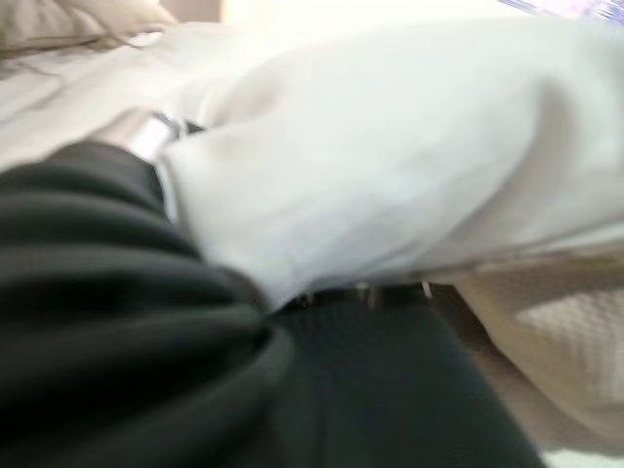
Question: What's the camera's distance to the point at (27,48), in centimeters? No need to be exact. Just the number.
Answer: 70

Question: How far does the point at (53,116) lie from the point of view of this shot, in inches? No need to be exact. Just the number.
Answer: 18

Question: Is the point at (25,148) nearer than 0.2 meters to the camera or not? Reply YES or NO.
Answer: NO

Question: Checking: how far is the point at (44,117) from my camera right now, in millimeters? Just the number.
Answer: 444

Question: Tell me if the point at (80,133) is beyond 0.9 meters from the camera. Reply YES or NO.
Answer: NO

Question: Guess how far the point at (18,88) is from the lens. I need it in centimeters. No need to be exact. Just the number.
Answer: 51

